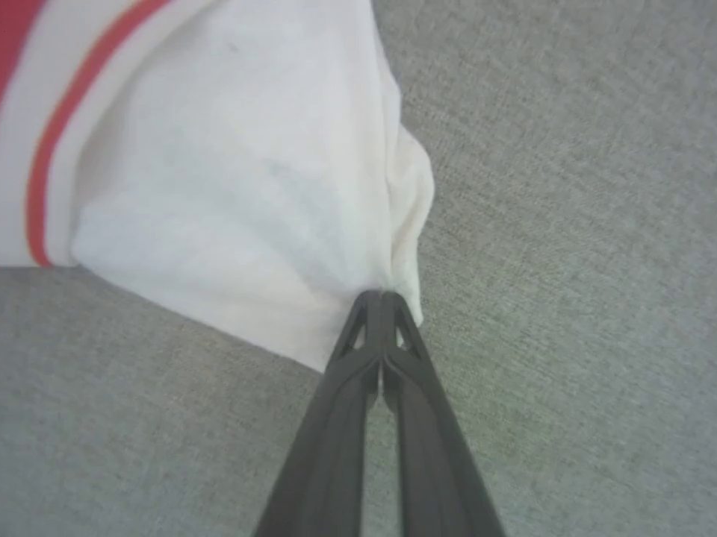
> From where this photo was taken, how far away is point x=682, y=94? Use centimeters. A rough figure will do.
10 cm
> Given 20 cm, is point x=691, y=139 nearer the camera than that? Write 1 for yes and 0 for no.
1
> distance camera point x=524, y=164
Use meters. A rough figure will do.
0.10 m
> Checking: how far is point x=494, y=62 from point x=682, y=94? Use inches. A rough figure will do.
2 in
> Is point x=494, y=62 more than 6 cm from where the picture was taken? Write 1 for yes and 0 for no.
1
